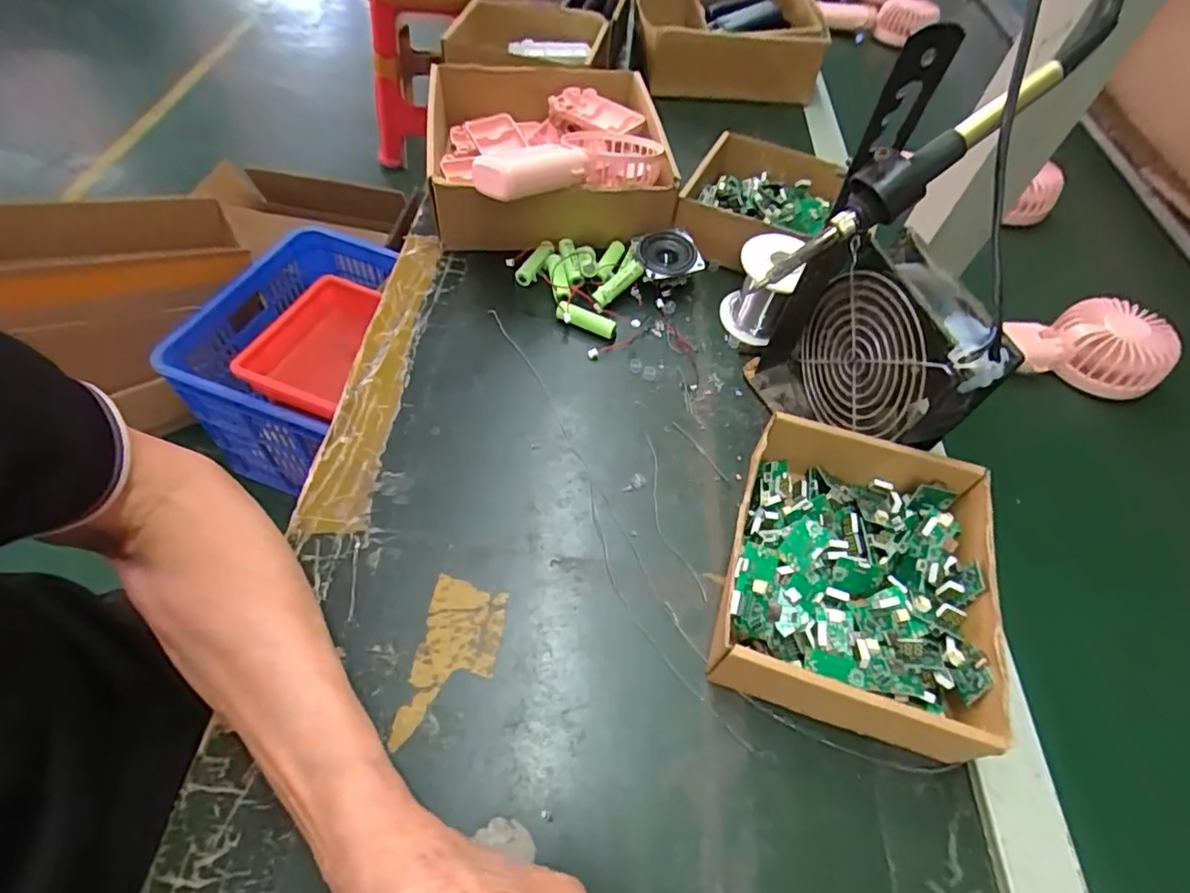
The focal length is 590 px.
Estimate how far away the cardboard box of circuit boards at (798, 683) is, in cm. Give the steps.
Endpoints: (858, 434), (858, 734)
Physical size ≈ 17.6 cm
Apparent size = 734 - 434 = 300 px
Distance from the camera = focal length · physical size / apparent size = 590 · 17.6 / 300 = 34.6 cm
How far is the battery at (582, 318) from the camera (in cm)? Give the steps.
Endpoints: (556, 308), (615, 331)
Physical size ≈ 5.2 cm
Apparent size = √((615 - 556)² + (331 - 308)²) = 63 px
Distance from the camera = focal length · physical size / apparent size = 590 · 5.2 / 63 = 48.7 cm
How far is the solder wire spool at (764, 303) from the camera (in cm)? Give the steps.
Endpoints: (783, 232), (740, 343)
Physical size ≈ 9.5 cm
Apparent size = √((783 - 740)² + (343 - 232)²) = 119 px
Distance from the camera = focal length · physical size / apparent size = 590 · 9.5 / 119 = 47.1 cm
